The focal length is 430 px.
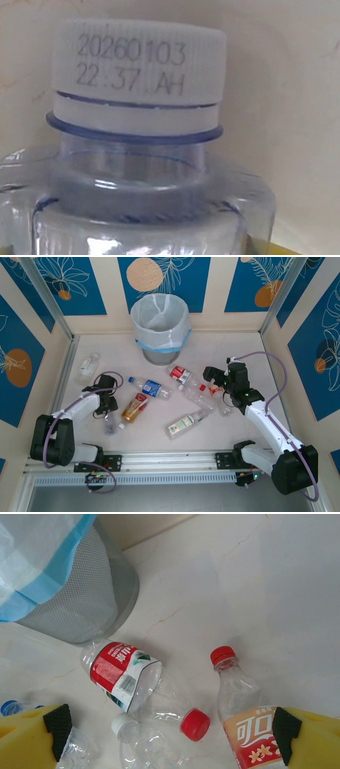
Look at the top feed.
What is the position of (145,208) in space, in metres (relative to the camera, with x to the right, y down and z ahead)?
(-0.004, 0.014, 0.074)

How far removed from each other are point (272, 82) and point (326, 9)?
0.021m

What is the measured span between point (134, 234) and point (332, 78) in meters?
0.068

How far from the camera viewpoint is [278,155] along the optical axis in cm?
11.4

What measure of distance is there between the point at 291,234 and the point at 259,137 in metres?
0.028

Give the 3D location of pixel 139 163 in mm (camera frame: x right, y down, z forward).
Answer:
(-6, 7, 85)

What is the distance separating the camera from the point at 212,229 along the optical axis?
2.86 inches

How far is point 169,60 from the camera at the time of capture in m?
0.087

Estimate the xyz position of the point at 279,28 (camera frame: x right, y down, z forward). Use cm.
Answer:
(2.6, -2.4, 10.7)

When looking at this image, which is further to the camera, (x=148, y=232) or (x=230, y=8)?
(x=230, y=8)

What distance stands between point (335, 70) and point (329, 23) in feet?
0.038

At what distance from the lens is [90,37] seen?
0.087 m

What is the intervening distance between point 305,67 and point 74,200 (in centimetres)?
6.7

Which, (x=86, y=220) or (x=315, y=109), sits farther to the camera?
(x=315, y=109)

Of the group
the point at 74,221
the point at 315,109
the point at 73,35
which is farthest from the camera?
the point at 315,109

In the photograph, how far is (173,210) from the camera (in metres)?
0.074

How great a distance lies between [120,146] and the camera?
0.280 ft

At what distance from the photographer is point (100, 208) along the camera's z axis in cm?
7.2

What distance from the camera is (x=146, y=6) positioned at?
0.105m

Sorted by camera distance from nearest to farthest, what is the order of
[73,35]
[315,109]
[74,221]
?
[74,221]
[73,35]
[315,109]

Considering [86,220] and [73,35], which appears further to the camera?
[73,35]

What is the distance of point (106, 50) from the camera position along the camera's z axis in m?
0.085
